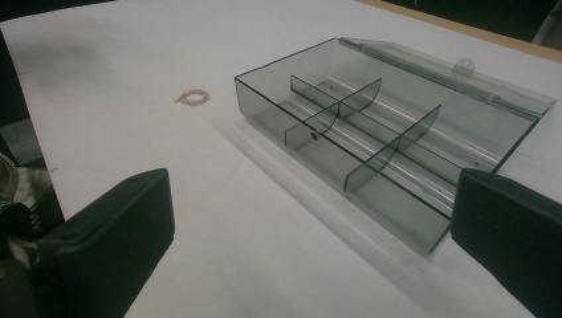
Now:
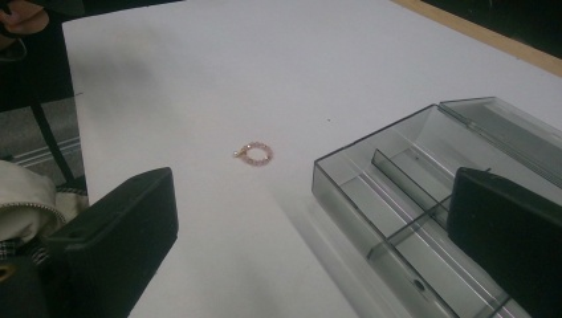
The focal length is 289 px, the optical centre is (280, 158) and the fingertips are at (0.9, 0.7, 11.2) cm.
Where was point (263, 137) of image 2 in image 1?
[199, 86]
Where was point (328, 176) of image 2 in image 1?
[248, 87]
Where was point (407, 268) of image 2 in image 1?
[306, 127]
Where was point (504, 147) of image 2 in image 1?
[390, 60]
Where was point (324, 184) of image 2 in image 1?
[246, 94]
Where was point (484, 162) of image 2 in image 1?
[377, 75]
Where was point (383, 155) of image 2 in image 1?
[300, 80]
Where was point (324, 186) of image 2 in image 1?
[247, 96]
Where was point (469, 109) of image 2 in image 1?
[365, 42]
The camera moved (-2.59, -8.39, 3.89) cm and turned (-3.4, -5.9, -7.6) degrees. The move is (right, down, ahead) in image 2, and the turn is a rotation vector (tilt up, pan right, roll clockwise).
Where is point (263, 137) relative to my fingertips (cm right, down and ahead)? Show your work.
In image 1: (199, 86)
Lens distortion: small
Without the rotation = (199, 86) rotated by (3.4, 5.9, 7.6) degrees = (240, 61)
Parallax in y = 61 - 137 = -76 px
Pixels from centre = 61 - 158 = -97 px
Depth = (focal length × move down - pixels from centre × move ahead) / parallax = (289 × (-8.39) - (-97) × 3.89) / (-76) = (-2424.71 - (-377.33)) / (-76) = -2047.38 / (-76) = 26.9 cm
Right of the camera = (x - centre x) × depth / focal length = (263 - 280) × 26.9 / 289 = -1.6 cm
Down from the camera = (y - centre y) × depth / focal length = (137 - 158) × 26.9 / 289 = -2.0 cm
From the fingertips = (right, down, depth) - fingertips = (-1.6, -2.0, 26.9) - (0.9, 0.7, 11.2) = (-2.5, -2.7, 15.7) cm
Would the fingertips close on that exact spot? no
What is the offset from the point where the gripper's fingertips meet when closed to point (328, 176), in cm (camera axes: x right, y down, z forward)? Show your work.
In image 1: (248, 87)
Lens distortion: small
Without the rotation = (248, 87) rotated by (3.4, 5.9, 7.6) degrees = (288, 67)
Parallax in y = 67 - 176 = -109 px
Pixels from centre = 67 - 158 = -91 px
Depth = (focal length × move down - pixels from centre × move ahead) / parallax = (289 × (-8.39) - (-91) × 3.89) / (-109) = (-2424.71 - (-353.99)) / (-109) = -2070.72 / (-109) = 19.0 cm
Right of the camera = (x - centre x) × depth / focal length = (328 - 280) × 19.0 / 289 = 3.2 cm
Down from the camera = (y - centre y) × depth / focal length = (176 - 158) × 19.0 / 289 = 1.2 cm
From the fingertips = (right, down, depth) - fingertips = (3.2, 1.2, 19.0) - (0.9, 0.7, 11.2) = (2.3, 0.5, 7.8) cm
Would the fingertips close on that exact spot? no
